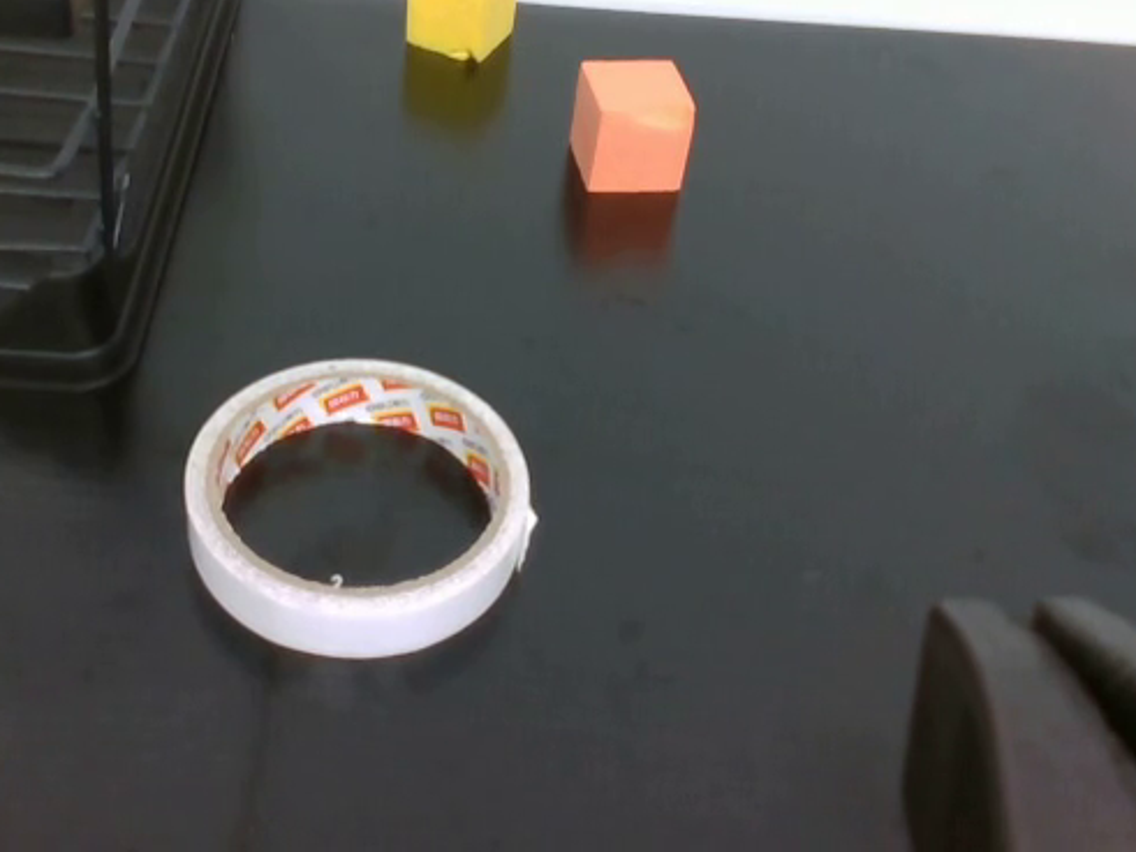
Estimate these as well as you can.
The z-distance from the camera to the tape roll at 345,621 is 0.350 m.
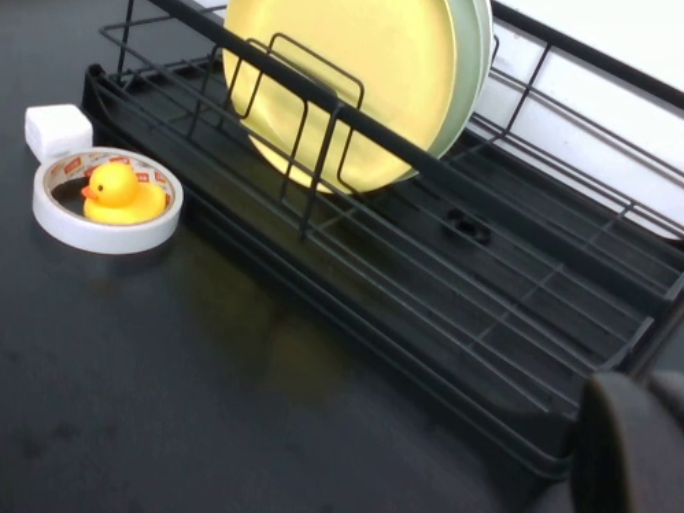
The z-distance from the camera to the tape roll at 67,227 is 0.497 m.
